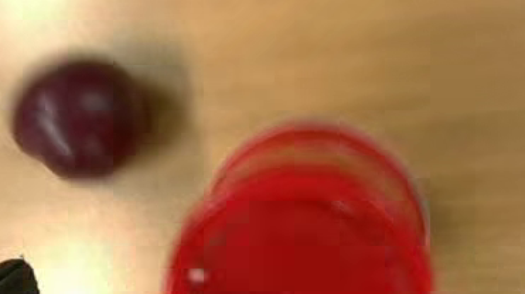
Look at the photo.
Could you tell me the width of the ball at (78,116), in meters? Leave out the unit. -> 0.051
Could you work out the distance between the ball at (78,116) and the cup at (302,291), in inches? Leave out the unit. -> 4.9
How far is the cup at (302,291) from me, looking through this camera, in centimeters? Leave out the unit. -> 11.8
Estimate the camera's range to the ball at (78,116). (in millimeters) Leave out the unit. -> 206
